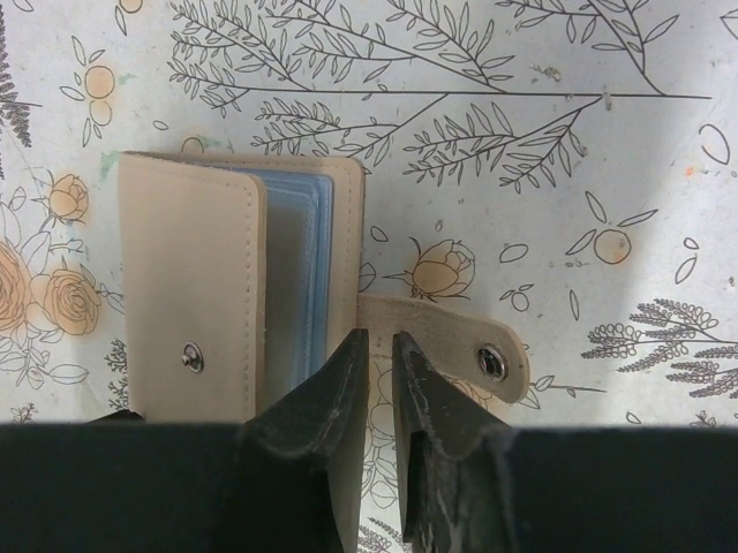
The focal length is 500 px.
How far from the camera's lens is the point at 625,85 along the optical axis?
12.3 centimetres

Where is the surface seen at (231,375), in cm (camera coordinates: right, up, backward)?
(-3.8, -2.8, -14.0)

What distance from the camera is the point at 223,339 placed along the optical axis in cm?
13.8

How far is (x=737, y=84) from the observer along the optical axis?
11.6 centimetres

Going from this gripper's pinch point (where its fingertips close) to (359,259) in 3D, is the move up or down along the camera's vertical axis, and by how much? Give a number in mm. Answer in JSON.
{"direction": "up", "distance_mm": 25}

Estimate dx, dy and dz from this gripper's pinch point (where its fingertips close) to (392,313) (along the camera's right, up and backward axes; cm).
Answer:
(0.4, 0.9, -0.1)

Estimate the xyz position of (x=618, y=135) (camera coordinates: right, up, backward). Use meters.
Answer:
(0.064, 0.036, -0.125)

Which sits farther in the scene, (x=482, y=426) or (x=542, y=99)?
(x=542, y=99)

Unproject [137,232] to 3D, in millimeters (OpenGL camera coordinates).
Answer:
(-70, 14, -154)

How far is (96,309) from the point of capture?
0.19 metres

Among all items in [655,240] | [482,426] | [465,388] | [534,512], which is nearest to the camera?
[534,512]

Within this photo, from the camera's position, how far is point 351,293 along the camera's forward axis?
0.15 m

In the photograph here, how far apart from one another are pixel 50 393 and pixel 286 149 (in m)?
0.15

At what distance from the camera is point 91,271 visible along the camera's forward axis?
0.19 metres

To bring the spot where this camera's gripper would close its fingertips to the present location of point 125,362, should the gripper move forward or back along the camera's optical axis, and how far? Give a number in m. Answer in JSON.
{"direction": "forward", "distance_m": 0.041}

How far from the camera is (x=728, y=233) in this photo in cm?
12.1

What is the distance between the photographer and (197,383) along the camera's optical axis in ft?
0.50

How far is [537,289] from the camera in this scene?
0.453ft

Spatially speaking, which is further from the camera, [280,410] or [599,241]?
[599,241]

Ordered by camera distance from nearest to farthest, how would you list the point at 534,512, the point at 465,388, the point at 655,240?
the point at 534,512 < the point at 655,240 < the point at 465,388

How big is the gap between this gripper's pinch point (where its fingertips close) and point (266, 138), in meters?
0.07

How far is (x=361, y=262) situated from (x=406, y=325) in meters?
0.02

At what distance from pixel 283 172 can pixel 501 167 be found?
0.06 metres

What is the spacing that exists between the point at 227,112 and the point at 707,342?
0.15 m

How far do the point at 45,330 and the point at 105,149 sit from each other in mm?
79

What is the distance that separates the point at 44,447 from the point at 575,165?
0.13 m

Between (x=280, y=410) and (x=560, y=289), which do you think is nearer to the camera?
(x=280, y=410)
